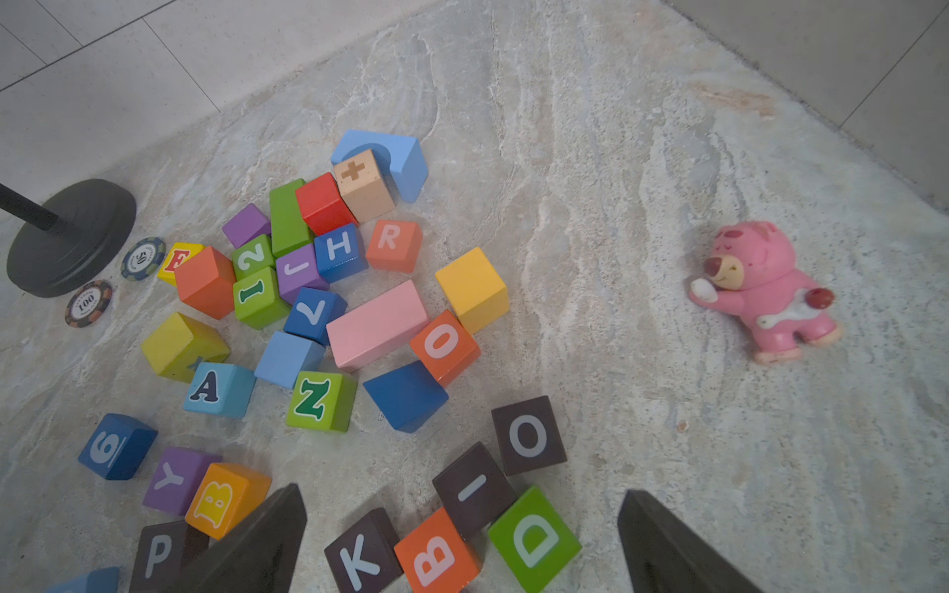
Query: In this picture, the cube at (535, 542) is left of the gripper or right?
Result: Right
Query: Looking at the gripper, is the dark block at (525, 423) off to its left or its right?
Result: Right
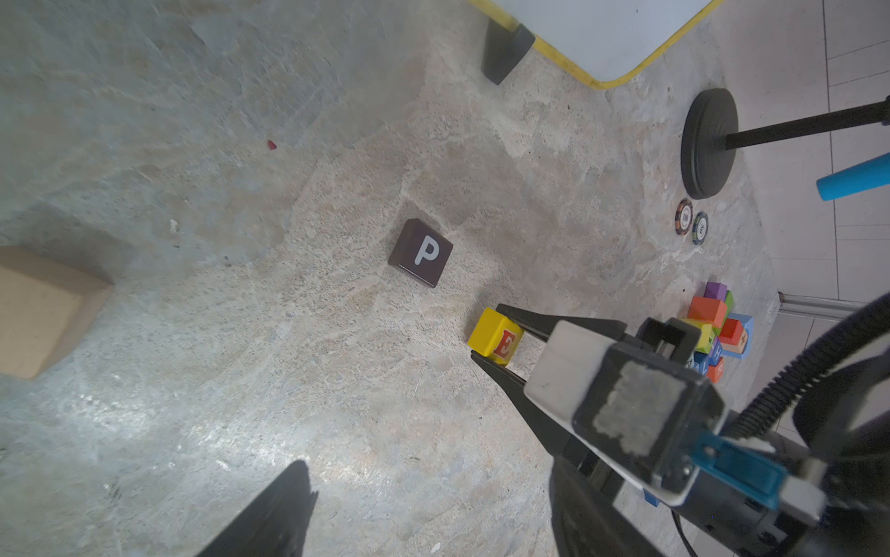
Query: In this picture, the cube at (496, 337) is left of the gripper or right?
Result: Right
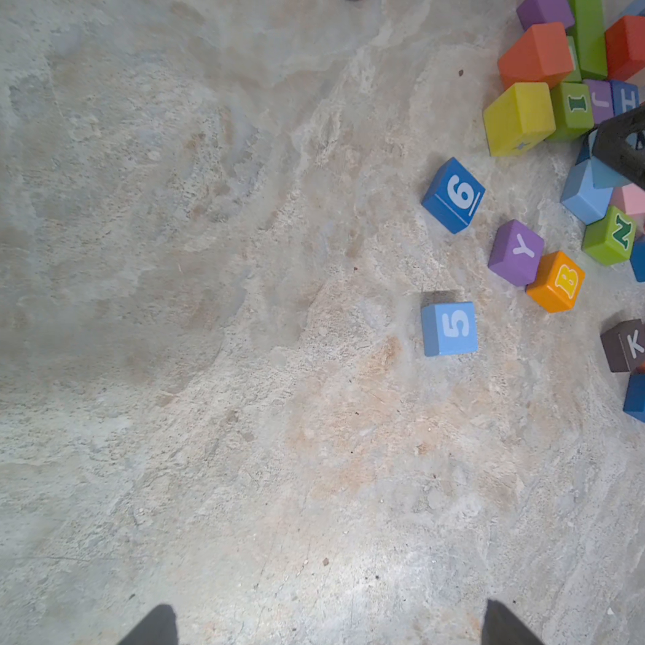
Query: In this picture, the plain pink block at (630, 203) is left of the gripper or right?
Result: Right
